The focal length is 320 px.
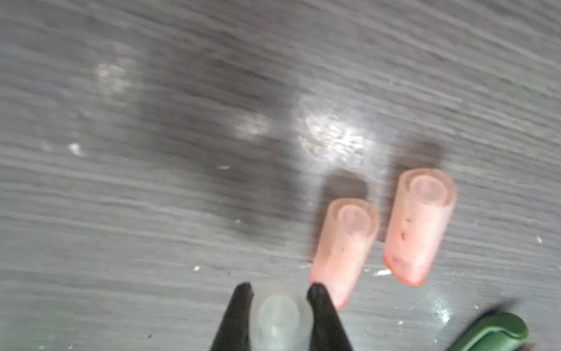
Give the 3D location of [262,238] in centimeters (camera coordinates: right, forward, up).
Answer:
(-0.6, 11.3, -1.9)

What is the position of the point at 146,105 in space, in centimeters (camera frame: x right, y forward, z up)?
(-3.2, 7.4, 1.6)

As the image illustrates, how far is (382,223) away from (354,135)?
0.131 ft

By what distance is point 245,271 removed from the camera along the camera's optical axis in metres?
0.125

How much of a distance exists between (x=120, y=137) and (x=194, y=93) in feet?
0.074

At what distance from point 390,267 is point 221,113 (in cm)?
7.6

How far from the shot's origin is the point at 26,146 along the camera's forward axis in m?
0.078

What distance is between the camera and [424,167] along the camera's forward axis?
0.323 ft

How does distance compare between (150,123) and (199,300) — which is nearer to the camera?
(150,123)

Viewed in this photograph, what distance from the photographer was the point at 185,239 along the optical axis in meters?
0.109

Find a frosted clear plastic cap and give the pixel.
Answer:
(276, 344)

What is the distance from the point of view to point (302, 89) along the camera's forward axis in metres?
0.076

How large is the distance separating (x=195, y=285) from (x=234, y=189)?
0.164ft

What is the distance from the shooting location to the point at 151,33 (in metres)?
0.063

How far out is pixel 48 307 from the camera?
0.415ft

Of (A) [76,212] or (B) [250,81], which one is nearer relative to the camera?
(B) [250,81]

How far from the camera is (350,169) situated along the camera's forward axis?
96 millimetres

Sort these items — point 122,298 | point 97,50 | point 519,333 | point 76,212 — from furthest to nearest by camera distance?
point 519,333, point 122,298, point 76,212, point 97,50
